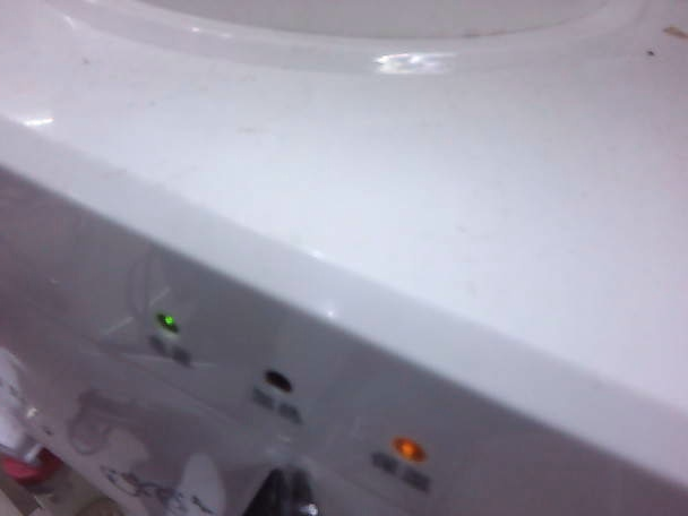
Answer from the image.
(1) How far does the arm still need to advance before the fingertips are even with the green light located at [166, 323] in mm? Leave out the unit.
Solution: 13
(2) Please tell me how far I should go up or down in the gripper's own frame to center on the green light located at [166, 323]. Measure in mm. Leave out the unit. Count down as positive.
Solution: -24
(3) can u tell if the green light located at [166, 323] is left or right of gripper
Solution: left
